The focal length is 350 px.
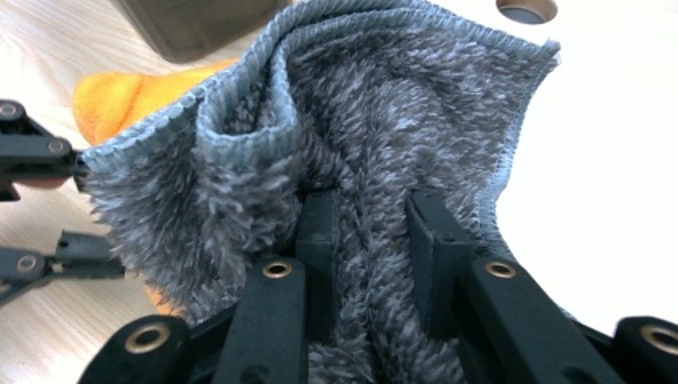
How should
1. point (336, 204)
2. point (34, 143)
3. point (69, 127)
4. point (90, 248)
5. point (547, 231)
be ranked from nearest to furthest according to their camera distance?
point (336, 204) → point (34, 143) → point (90, 248) → point (547, 231) → point (69, 127)

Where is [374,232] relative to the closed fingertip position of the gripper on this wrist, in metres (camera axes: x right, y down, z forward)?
(0.002, 0.006, -0.008)

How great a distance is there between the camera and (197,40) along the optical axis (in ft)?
0.887

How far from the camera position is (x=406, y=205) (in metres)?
0.102

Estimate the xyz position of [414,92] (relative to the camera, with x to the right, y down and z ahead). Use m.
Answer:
(0.025, -0.033, 0.115)

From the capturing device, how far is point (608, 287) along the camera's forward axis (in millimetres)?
182

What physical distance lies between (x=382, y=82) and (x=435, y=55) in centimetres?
1.8

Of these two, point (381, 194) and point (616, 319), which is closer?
point (381, 194)

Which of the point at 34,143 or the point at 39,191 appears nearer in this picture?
the point at 34,143

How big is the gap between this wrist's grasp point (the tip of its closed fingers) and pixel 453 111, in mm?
47

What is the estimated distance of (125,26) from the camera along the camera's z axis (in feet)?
0.990

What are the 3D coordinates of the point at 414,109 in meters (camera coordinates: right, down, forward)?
(0.025, -0.027, 0.114)

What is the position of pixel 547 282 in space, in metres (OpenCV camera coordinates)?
(0.111, 0.048, 0.184)

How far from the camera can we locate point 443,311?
0.080m

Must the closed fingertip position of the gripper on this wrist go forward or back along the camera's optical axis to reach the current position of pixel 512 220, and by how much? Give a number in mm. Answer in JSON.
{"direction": "forward", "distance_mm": 90}

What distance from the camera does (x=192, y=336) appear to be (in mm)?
63

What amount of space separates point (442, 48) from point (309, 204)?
63mm

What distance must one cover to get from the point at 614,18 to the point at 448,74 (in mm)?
280

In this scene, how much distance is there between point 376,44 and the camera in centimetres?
10.2

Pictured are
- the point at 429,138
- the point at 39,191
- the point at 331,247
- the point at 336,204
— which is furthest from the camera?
the point at 39,191

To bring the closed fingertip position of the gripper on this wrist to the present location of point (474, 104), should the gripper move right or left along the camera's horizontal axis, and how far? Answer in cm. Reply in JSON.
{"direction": "right", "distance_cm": 3.8}

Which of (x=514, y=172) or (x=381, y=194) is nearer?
(x=381, y=194)

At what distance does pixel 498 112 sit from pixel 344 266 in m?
0.077

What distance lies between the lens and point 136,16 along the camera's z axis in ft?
0.800

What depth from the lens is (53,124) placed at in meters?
0.251

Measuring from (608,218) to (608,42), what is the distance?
0.161 m

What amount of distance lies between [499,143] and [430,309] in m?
0.077
